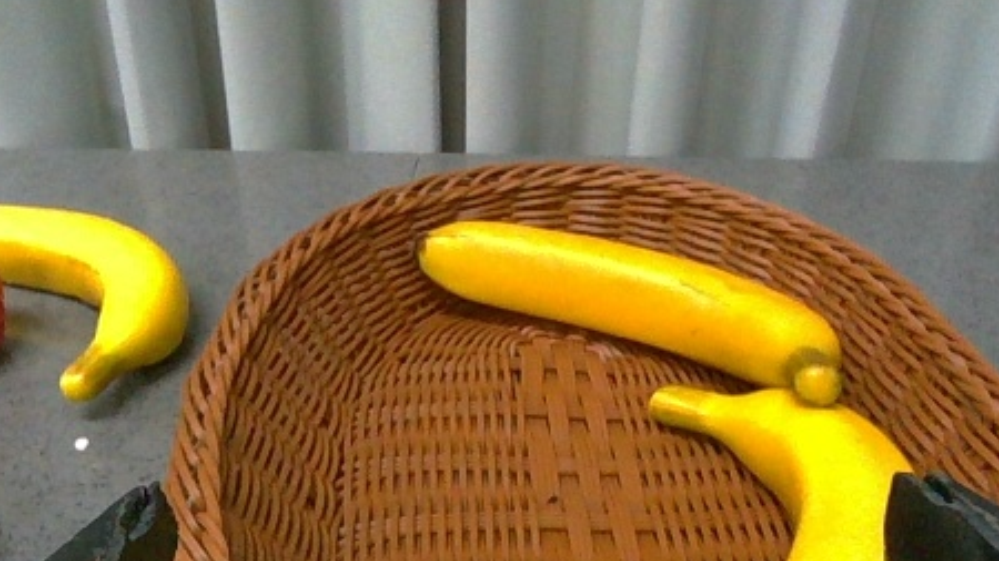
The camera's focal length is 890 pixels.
**Question:** Does the yellow banana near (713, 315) come in narrower than 20mm? Reply YES or NO.
**Answer:** NO

**Question:** Without touching the camera, which way should the yellow banana be moved sideways so that it's centred horizontally in the frame?
**Answer:** left

